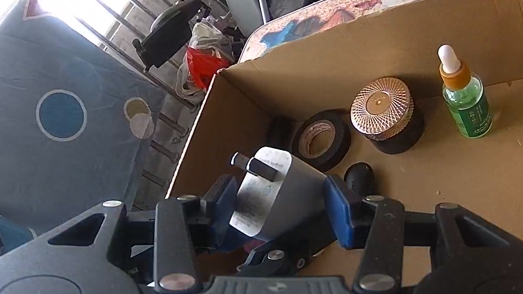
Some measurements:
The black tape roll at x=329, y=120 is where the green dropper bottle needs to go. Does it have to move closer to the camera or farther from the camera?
farther
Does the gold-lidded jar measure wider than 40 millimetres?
Yes
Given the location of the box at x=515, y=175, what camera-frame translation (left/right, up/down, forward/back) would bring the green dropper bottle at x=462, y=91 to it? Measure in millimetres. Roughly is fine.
right by 53, down by 65, back by 6
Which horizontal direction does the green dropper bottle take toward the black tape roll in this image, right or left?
left
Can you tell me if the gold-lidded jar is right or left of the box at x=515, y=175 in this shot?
left
